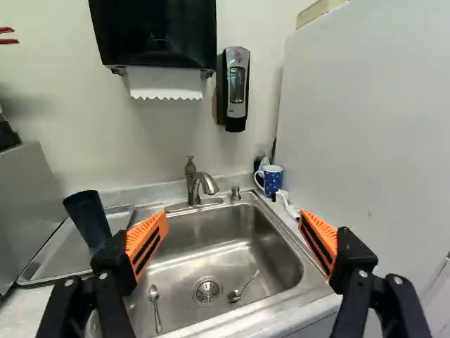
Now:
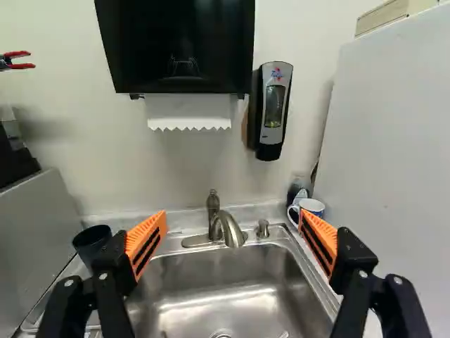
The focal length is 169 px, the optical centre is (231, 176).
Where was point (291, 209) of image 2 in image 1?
[257, 174]
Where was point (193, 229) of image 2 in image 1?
[173, 199]
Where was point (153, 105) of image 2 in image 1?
[135, 77]
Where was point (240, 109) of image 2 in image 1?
[209, 87]
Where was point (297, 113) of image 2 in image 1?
[257, 93]
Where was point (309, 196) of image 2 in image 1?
[271, 163]
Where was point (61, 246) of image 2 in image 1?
[46, 215]
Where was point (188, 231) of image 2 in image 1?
[168, 201]
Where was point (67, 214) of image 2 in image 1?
[49, 186]
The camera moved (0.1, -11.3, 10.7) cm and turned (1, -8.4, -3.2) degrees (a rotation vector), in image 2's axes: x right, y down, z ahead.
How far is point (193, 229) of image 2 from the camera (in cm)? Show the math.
Match in image 1: (173, 199)
Lens distortion: small
Without the rotation = (173, 199) rotated by (-1, 8.4, 3.2) degrees = (198, 199)
Shift in y = 199 - 229 = -30 px
Pixels from centre = 199 - 176 = 23 px
Depth = (focal length · move down - pixels from centre · move ahead) / shift = (169 · (-11.3) - 23 · 10.7) / (-30) = (-1909.7 - 246.1) / (-30) = -2155.8 / (-30) = 71.9 cm
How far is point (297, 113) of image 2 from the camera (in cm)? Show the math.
Match in image 1: (257, 93)
Lens distortion: small
Without the rotation = (257, 93) rotated by (-1, 8.4, 3.2) degrees = (288, 96)
Shift in y = 96 - 113 = -17 px
Pixels from centre = 96 - 176 = -80 px
Depth = (focal length · move down - pixels from centre · move ahead) / shift = (169 · (-11.3) - (-80) · 10.7) / (-17) = (-1909.7 - (-856)) / (-17) = -1053.7 / (-17) = 62.0 cm
